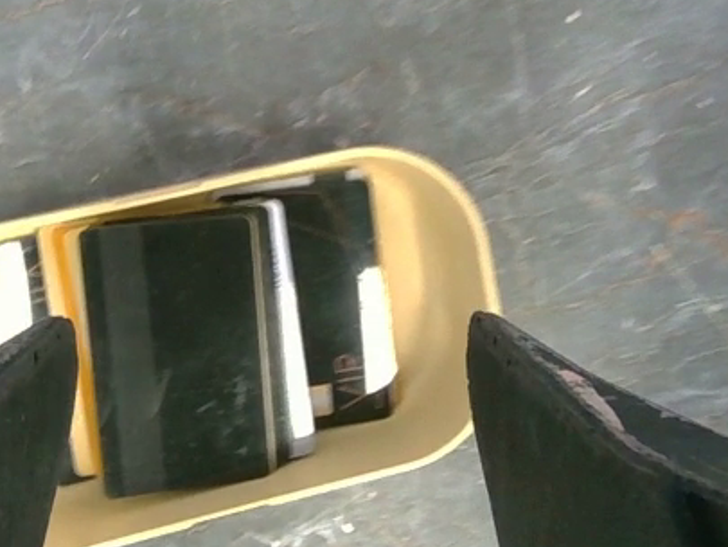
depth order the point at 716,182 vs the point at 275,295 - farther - The point at 716,182.
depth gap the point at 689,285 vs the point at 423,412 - 0.042 m.
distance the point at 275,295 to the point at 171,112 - 0.072 m.
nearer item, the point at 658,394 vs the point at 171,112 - The point at 171,112.
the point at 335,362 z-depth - 0.263 m.
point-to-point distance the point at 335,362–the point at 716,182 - 0.166 m.
